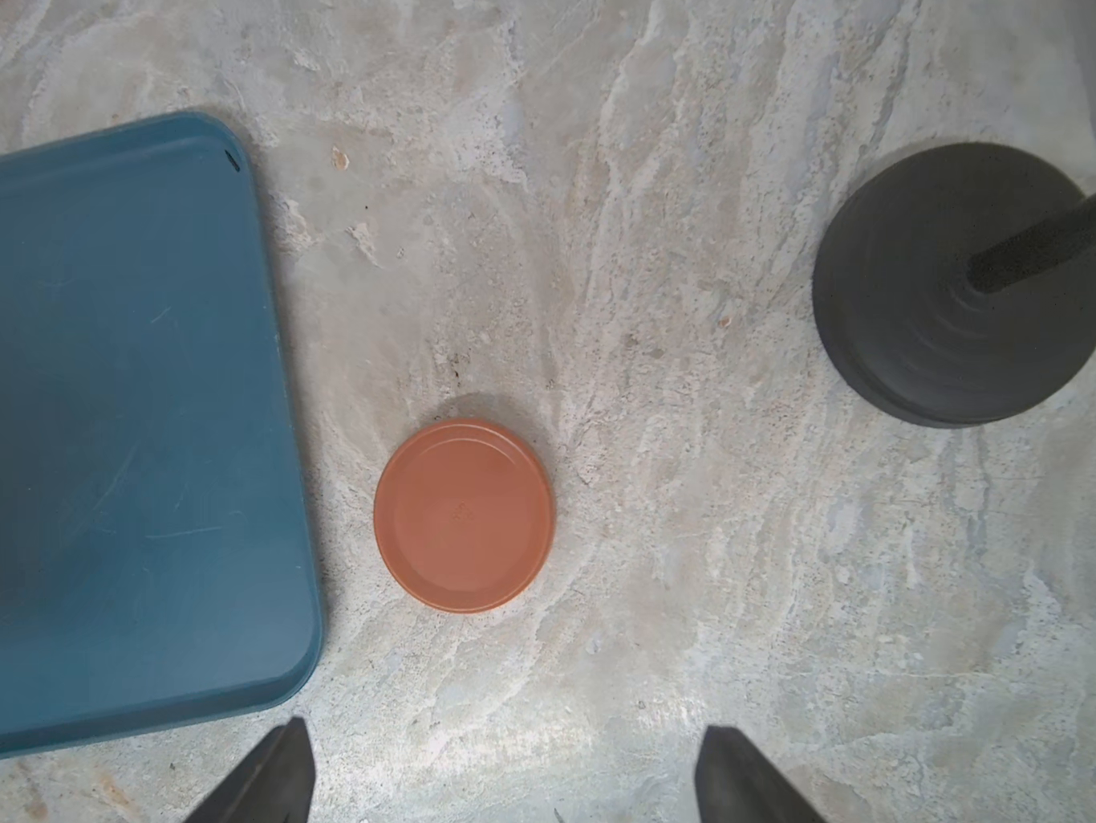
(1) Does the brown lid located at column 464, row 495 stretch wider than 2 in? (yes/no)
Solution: Yes.
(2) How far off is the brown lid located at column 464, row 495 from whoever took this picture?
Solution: 9.7 in.
